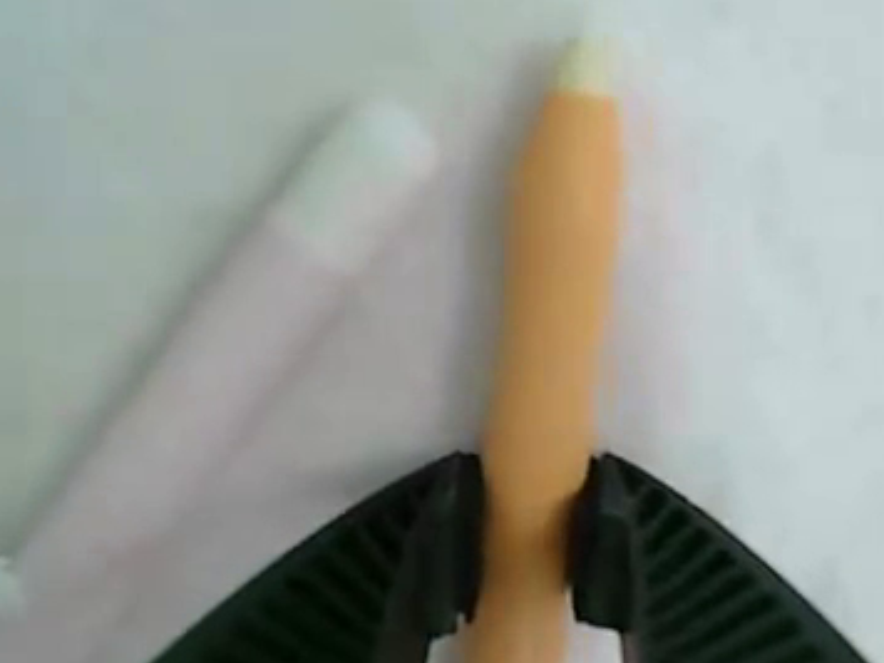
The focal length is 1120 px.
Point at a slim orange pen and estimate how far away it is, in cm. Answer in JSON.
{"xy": [559, 266], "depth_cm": 12.2}
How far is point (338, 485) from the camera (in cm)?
12.9
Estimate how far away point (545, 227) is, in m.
0.12
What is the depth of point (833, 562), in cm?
13.1
